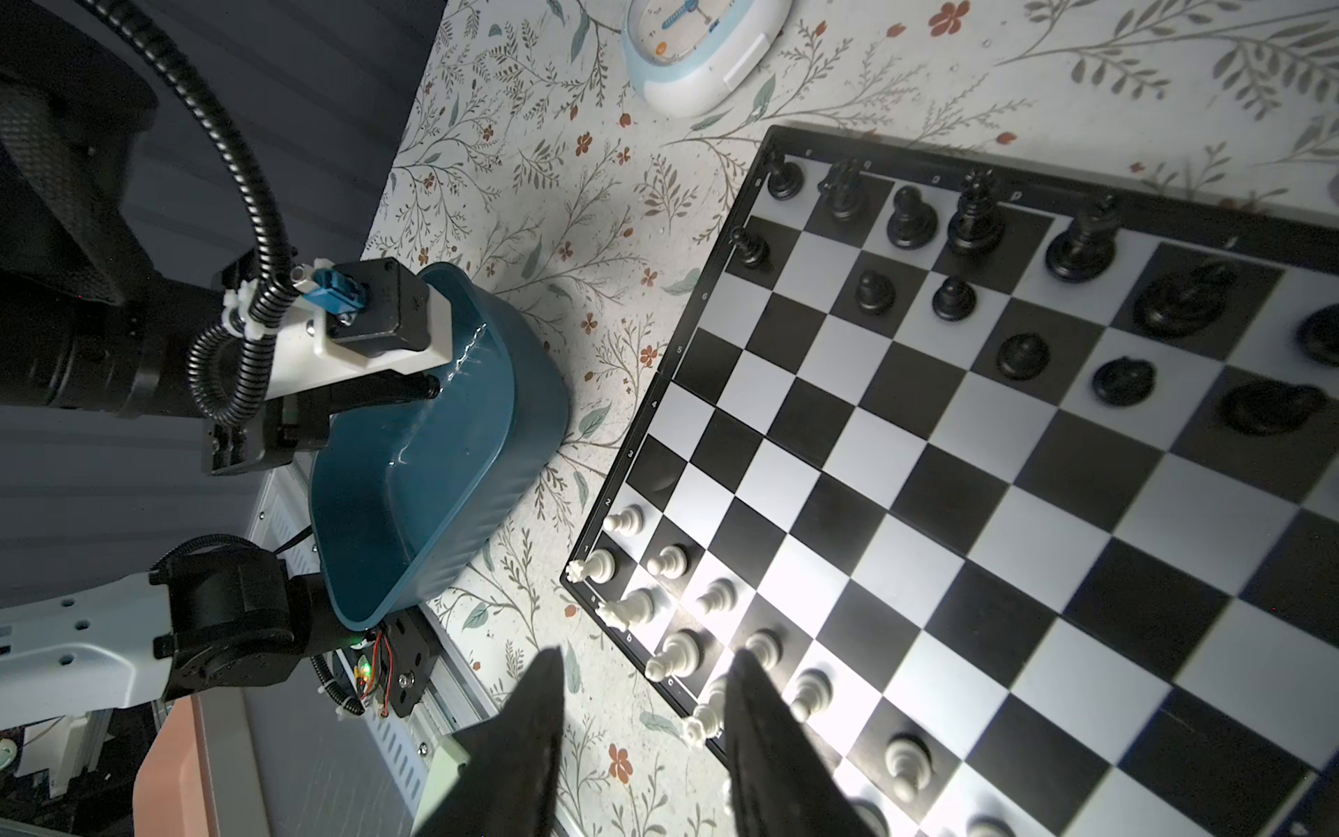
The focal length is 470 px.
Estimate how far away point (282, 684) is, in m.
0.517
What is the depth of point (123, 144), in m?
0.150
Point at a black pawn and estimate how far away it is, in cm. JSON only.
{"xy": [1123, 379], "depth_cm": 16.0}
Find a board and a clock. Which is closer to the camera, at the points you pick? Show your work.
Board: at (1048, 570), depth ≈ 17.4 cm
Clock: at (694, 44), depth ≈ 26.8 cm
Compare the depths: 17.4 < 26.8
Closer: board
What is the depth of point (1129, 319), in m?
0.170
